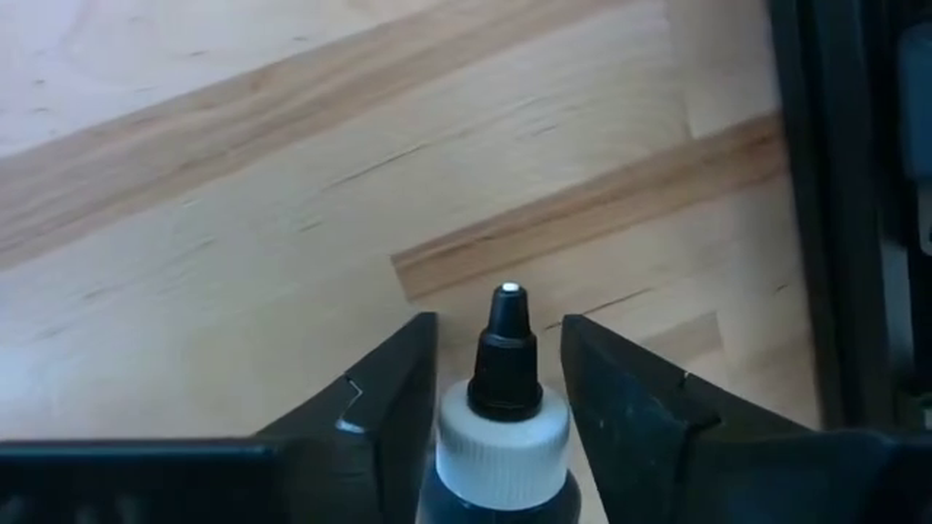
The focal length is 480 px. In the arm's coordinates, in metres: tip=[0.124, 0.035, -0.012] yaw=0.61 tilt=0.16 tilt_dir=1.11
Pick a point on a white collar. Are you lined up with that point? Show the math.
White collar: pixel (503, 435)
Where the gripper would land: (510, 341)
Gap right in the picture ≈ -0.008 m
Gap up in the picture ≈ -0.006 m
Picture right, in the arm's axes = (cos(yaw), sin(yaw)) = (cos(0.61), sin(0.61)) = (0.820, 0.573)
Picture up, in the arm's axes = (-sin(yaw), cos(yaw)) = (-0.573, 0.820)
Move = gap right * picture right + gap up * picture up = -0.008 * (0.820, 0.573) + (-0.006) * (-0.573, 0.820) = (-0.003, -0.010) m
Target = tip + move = (0.124, 0.035) + (-0.003, -0.010) = (0.121, 0.025) m
Length of the move = sqrt((-0.003)^2 + (-0.010)^2) = 0.010 m
Lined up (within 0.02 m)? 0.010 < 0.02, so yes
